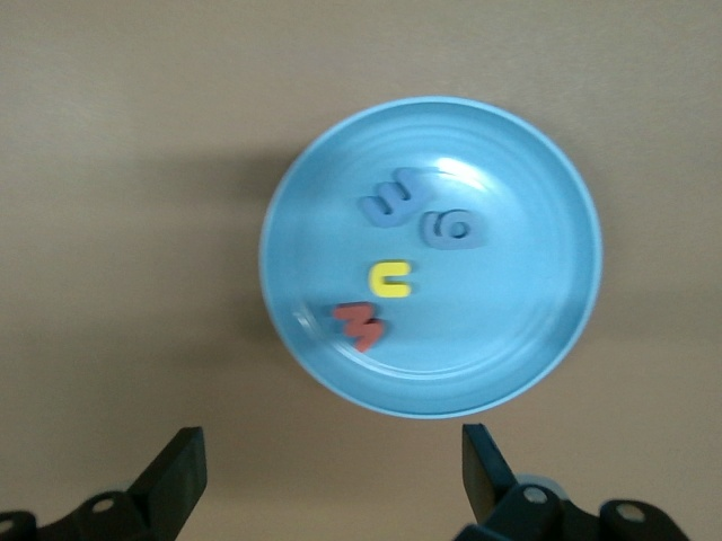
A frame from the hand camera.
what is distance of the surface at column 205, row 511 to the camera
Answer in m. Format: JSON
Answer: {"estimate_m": 0.359}
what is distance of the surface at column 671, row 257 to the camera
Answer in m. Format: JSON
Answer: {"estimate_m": 0.265}
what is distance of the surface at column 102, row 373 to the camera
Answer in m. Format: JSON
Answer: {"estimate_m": 0.328}
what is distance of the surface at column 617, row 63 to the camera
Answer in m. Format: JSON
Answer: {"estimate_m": 0.237}
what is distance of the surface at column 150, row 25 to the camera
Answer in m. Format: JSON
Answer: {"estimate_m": 0.253}
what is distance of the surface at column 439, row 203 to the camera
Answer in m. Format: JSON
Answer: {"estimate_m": 0.263}
